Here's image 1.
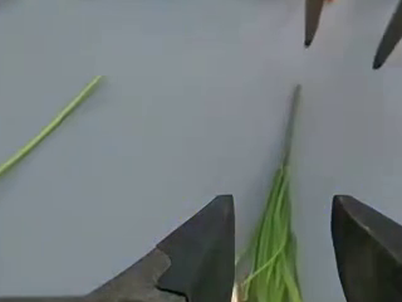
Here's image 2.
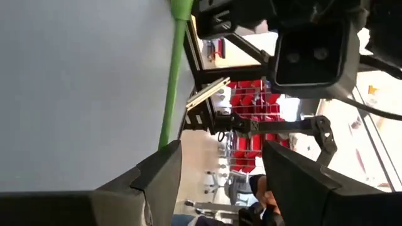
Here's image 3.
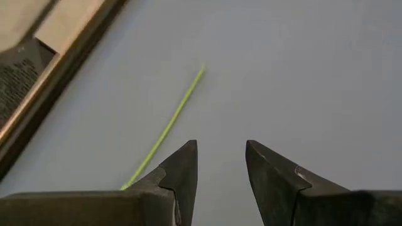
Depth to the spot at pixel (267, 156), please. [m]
Roughly 0.083 metres.
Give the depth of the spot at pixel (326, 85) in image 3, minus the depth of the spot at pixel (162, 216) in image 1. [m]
-0.060 metres.
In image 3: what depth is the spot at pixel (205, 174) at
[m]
Roughly 0.231 metres.
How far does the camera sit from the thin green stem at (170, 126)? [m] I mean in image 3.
Roughly 0.250 metres.
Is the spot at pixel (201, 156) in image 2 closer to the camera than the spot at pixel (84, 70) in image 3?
No.
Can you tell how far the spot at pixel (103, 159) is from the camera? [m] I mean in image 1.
Roughly 0.333 metres.
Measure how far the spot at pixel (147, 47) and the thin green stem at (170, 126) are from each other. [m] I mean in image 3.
Roughly 0.122 metres.
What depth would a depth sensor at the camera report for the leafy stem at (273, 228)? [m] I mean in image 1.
Roughly 0.298 metres.
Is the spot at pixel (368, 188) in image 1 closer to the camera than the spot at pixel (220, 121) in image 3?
No.
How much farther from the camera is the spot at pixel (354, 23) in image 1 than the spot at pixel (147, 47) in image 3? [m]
0.199 metres.
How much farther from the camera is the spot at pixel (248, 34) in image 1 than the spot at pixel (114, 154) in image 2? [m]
0.190 metres.
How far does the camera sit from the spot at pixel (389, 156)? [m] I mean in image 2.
Roughly 2.622 metres.
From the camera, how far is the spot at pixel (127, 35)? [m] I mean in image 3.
Roughly 0.298 metres.
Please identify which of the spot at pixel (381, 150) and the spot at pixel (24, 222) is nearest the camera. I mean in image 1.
The spot at pixel (24, 222).
